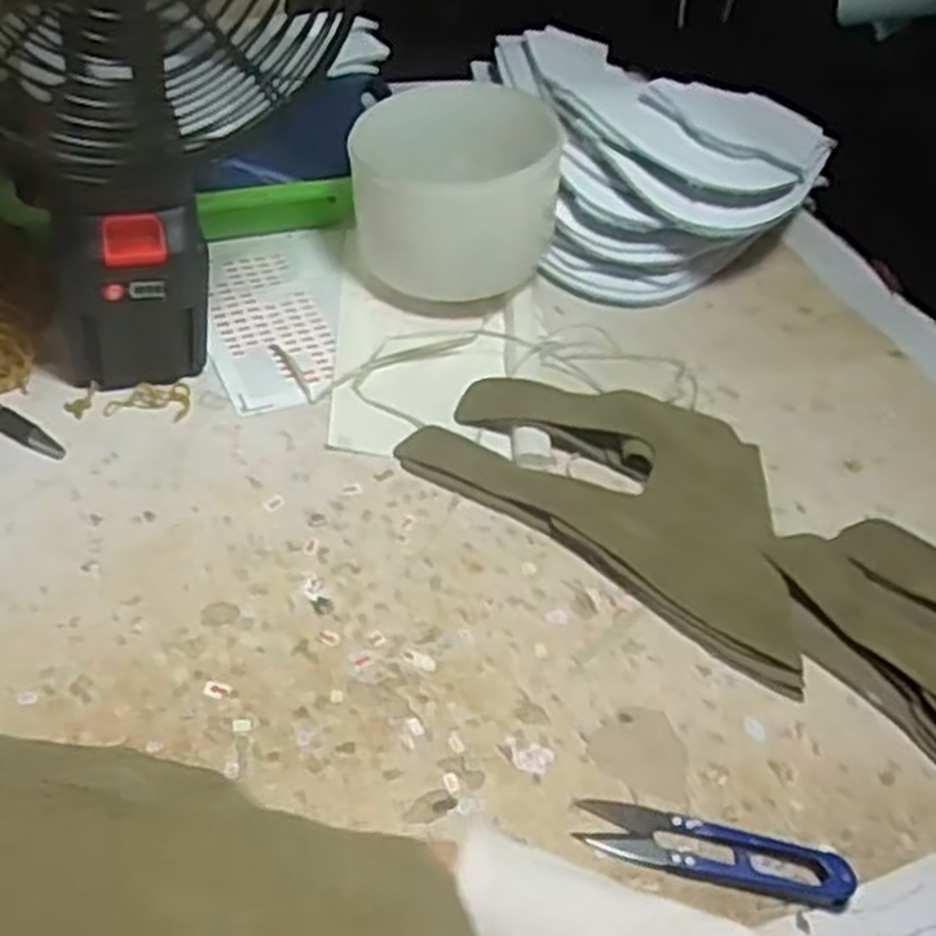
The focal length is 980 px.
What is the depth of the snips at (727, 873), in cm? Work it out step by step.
Endpoints: (580, 808), (857, 879)
True size ≈ 11.2 cm
Apparent size = √((857 − 580)² + (879 − 808)²) = 286 px
Depth = focal length × true size ÷ apparent size = 980 × 11.2 ÷ 286 = 38.4 cm
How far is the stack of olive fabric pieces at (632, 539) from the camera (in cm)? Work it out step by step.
Endpoints: (395, 449), (802, 695)
True size ≈ 24.6 cm
Apparent size = √((802 − 395)² + (695 − 449)²) = 476 px
Depth = focal length × true size ÷ apparent size = 980 × 24.6 ÷ 476 = 50.6 cm
